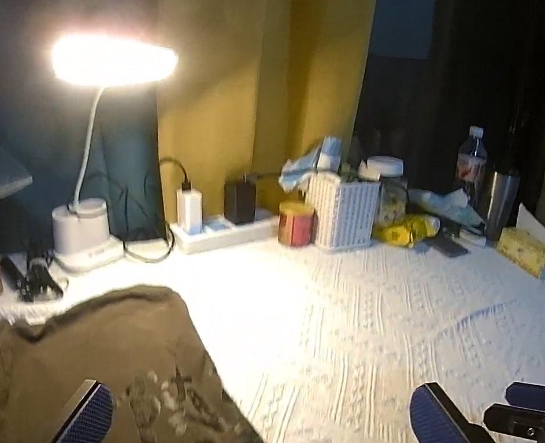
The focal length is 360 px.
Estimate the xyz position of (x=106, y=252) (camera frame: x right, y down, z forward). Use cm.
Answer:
(-23.5, 3.7, 46.5)

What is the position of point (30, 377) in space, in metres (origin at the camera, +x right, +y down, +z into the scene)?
(-0.205, 0.122, 0.227)

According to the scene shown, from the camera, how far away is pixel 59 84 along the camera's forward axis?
0.382 m

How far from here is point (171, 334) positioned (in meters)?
0.316

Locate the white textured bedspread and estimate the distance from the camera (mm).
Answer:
(381, 353), 338 mm

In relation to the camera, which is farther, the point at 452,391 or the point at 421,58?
the point at 421,58

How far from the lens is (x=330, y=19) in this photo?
1.574 feet

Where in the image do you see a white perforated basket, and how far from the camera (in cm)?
(345,217), 53.8 cm

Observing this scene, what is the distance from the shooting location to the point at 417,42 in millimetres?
961

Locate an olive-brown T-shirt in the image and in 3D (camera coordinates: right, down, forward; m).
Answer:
(126, 421), at (-0.110, 0.146, 0.219)

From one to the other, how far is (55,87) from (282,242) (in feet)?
1.353

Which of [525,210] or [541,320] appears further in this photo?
[525,210]

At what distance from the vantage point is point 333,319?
1.272 ft

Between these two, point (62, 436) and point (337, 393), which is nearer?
point (62, 436)

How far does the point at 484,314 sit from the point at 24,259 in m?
0.658

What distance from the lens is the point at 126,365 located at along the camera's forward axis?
271mm

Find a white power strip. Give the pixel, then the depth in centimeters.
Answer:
(225, 233), 53.1 centimeters

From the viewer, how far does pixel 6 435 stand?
16.6 centimetres

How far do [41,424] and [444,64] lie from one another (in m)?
1.284

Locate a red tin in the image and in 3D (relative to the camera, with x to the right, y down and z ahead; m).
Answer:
(296, 223), at (0.037, 0.003, 0.547)

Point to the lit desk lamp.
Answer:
(112, 62)

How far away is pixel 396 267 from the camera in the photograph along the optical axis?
0.522 metres

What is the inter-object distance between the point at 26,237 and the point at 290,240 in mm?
412
